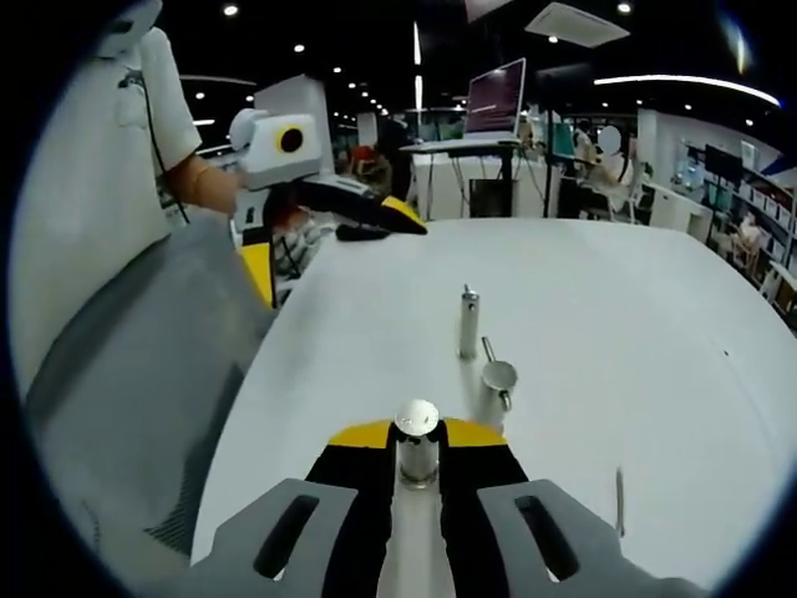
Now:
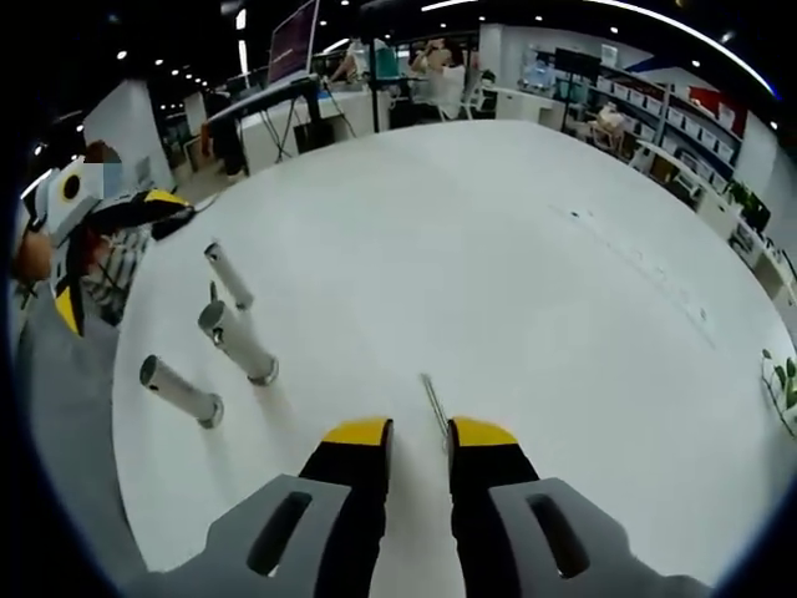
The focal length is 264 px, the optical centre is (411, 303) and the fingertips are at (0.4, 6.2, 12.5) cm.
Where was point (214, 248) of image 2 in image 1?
[471, 297]
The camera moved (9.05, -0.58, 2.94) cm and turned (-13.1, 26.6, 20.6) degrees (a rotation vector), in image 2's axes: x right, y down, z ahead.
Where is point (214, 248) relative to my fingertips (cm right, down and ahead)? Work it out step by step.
Same point in image 1: (471, 297)
Lens distortion: too large to triangulate
Depth by eye: about 15.0 cm
Right of the camera: about -14.3 cm
Down from the camera: about -4.0 cm
From the fingertips = (right, down, depth) - fingertips = (-14.3, -4.0, 15.0) - (0.4, 6.2, 12.5) = (-14.7, -10.2, 2.5) cm
Between the fingers? no
